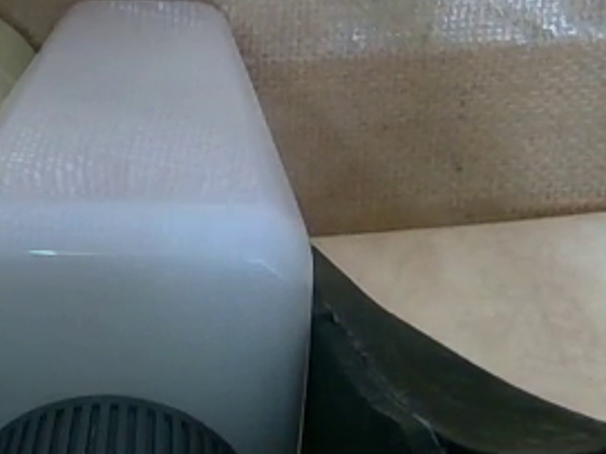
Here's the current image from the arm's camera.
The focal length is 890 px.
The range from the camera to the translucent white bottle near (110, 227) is 0.10m.
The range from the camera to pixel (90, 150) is 0.11m.
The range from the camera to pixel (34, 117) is 0.12m.
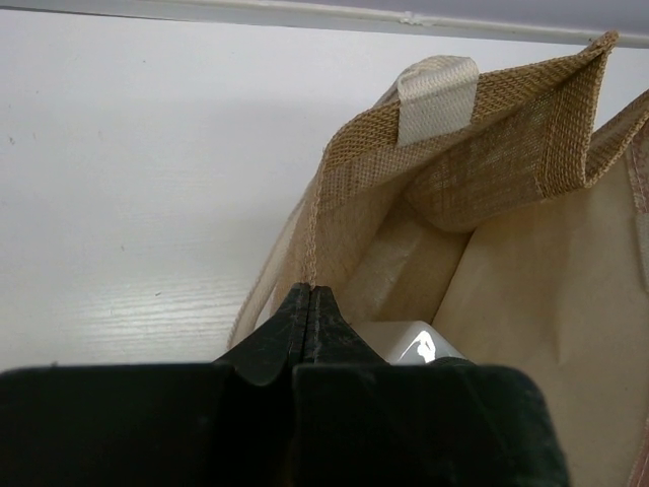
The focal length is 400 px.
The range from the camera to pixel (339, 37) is 0.45m.
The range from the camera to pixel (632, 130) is 0.18m.
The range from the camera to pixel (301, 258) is 0.15m.
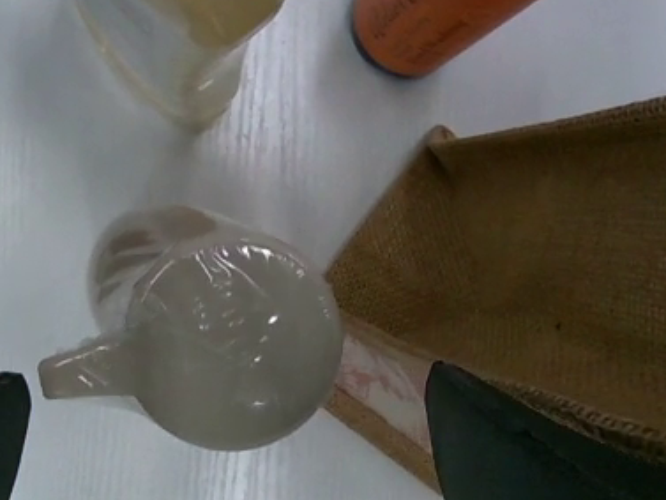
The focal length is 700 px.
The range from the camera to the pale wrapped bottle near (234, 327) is 0.15m.
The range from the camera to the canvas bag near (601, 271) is 0.21m.
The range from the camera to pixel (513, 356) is 0.24m.
